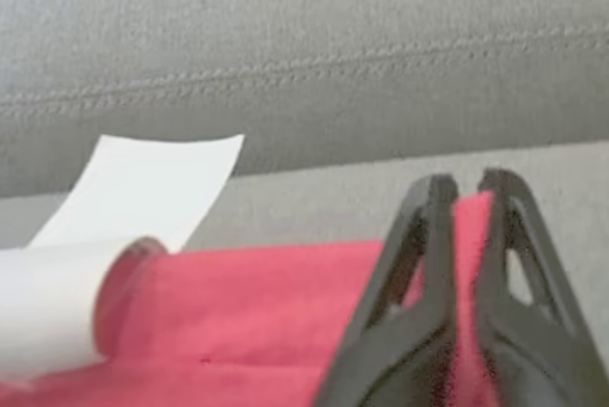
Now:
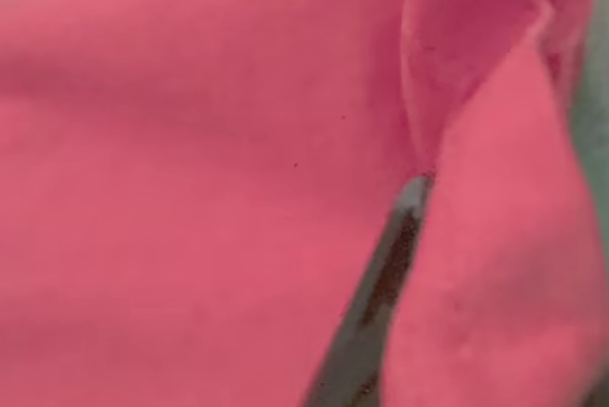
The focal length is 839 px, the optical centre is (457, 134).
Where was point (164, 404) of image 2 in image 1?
out of view
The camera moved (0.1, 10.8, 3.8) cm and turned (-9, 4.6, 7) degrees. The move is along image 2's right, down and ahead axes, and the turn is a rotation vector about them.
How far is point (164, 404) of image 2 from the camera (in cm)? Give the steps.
In image 1: out of view, so can't triangulate
Depth: about 9.4 cm
